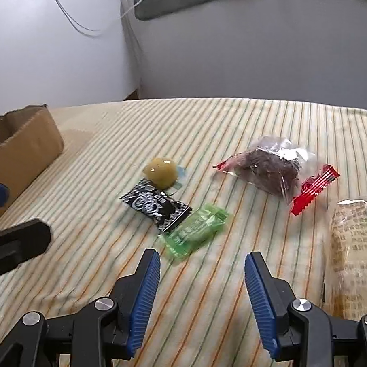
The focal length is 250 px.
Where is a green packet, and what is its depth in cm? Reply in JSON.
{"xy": [196, 231], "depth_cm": 16.5}
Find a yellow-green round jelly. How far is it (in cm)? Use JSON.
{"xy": [160, 171], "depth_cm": 19.7}
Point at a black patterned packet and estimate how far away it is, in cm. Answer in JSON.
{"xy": [153, 205], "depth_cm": 17.6}
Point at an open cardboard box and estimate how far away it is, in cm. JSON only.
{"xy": [8, 152], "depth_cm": 20.0}
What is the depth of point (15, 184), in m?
0.219
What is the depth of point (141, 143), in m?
0.257
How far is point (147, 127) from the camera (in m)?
0.280
